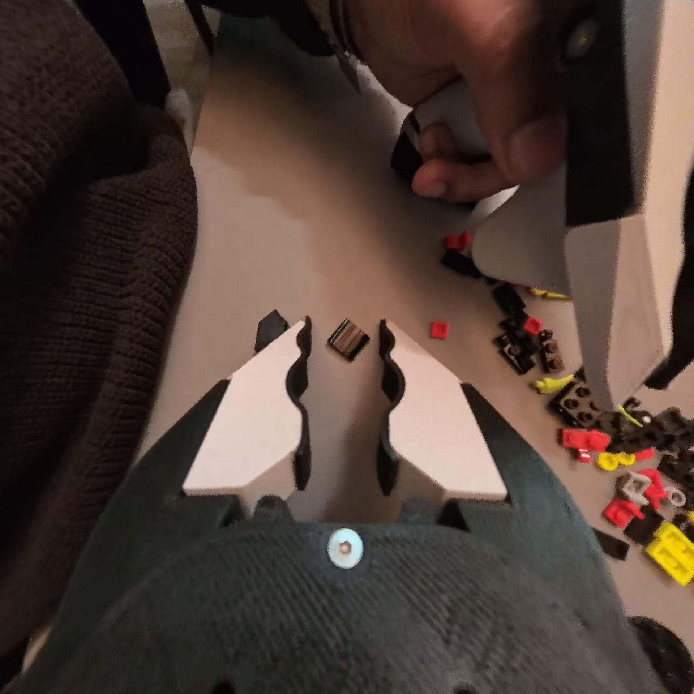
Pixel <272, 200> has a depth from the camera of 18 centimeters.
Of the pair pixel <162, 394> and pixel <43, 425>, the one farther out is pixel <162, 394>.
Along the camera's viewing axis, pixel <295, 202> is 17 centimeters out.
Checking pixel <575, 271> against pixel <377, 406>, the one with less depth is pixel <575, 271>.
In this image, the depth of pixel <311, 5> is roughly 13 centimeters.
